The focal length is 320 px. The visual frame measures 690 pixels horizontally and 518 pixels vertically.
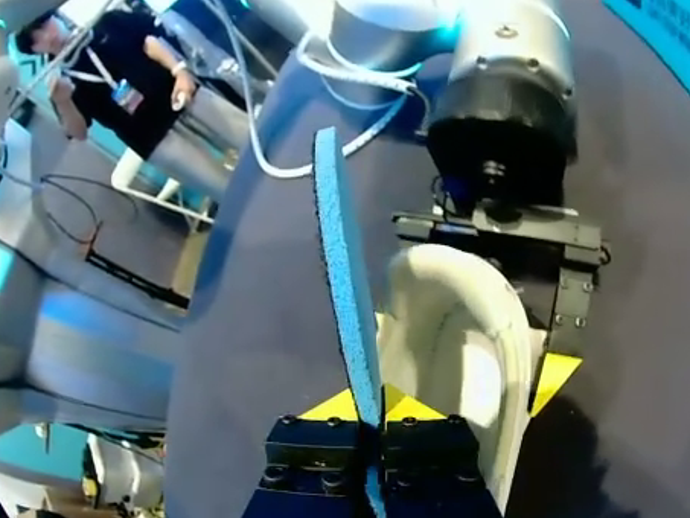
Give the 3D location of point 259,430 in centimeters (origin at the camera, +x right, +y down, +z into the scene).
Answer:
(-8.2, 15.7, 26.0)

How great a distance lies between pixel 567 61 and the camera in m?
0.15

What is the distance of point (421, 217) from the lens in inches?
7.61

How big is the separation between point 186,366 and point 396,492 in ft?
1.23

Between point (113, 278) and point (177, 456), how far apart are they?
88.4cm

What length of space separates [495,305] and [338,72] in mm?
266

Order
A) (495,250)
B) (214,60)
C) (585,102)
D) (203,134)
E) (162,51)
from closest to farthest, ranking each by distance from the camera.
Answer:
(495,250) < (585,102) < (162,51) < (203,134) < (214,60)

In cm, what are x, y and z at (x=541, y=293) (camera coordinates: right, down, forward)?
(13.0, 2.2, 18.4)

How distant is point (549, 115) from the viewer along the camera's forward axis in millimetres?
107

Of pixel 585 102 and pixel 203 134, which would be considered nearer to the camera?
pixel 585 102

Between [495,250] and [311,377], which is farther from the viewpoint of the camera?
[311,377]

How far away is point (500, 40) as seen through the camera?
0.16m

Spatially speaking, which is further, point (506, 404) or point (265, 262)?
point (265, 262)

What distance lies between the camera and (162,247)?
2079 millimetres

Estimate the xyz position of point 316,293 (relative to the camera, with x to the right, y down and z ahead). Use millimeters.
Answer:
(-26, 31, 291)

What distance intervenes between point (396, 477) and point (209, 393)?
1.031ft

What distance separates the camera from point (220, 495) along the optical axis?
9.85 inches

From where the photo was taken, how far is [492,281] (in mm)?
105

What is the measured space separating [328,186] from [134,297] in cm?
78.9

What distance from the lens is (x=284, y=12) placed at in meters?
0.28

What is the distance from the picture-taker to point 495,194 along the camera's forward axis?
0.507 ft

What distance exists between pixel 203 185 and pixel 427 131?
1.26 m

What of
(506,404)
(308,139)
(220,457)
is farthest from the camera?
(308,139)
